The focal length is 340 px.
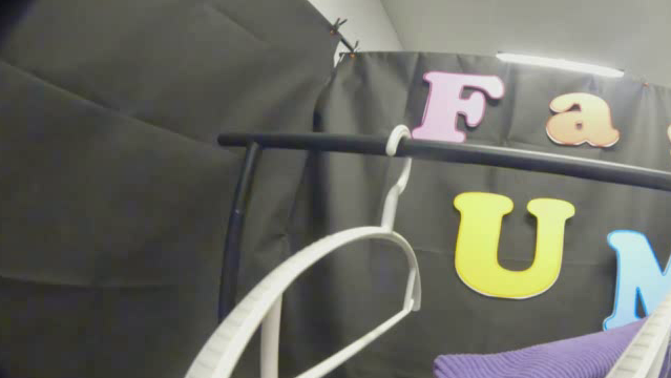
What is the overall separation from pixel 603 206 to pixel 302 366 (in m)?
0.966

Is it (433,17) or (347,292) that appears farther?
(433,17)

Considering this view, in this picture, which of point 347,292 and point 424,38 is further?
point 424,38

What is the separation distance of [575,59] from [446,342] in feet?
9.041

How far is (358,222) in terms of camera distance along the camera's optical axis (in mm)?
914

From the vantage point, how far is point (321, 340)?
801 mm

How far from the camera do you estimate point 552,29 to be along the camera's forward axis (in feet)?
6.113

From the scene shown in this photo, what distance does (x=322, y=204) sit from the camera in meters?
0.959

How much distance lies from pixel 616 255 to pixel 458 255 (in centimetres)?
41.8

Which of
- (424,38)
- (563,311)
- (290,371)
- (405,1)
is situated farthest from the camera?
(424,38)

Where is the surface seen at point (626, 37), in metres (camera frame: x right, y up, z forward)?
(1.947, 1.385, 1.509)

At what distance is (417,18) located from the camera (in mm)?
2309

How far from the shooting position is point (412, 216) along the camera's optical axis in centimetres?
88.9

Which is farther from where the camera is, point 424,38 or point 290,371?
point 424,38

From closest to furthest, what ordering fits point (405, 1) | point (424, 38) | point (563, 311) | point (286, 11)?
point (563, 311) → point (286, 11) → point (405, 1) → point (424, 38)

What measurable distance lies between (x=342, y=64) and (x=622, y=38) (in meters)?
2.139

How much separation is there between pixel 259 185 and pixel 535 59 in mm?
2645

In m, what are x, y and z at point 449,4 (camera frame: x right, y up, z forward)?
(0.699, 1.574, 2.031)

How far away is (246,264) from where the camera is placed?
84.0 centimetres

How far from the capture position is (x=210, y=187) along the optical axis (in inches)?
31.68

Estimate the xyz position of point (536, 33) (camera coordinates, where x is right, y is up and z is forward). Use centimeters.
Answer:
(140.3, 143.6, 198.3)

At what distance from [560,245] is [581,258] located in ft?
0.233

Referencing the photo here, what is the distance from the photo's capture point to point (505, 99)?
94.0 centimetres
